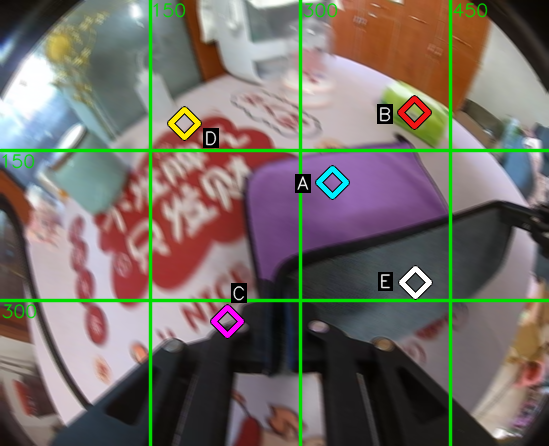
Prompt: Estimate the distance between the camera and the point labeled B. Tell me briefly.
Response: The point labeled B sits 26.9 cm from the camera.

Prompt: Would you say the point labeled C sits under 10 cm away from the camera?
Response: no

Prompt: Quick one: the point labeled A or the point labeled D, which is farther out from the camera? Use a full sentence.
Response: Comparing the point labeled D with the point labeled A, the object at greater depth is the point labeled D.

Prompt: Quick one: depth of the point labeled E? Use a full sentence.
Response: The camera is separated from the point labeled E by 13.7 cm.

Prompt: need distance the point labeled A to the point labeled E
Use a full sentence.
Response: The actual distance between the point labeled A and the point labeled E is close to 16.6 cm.

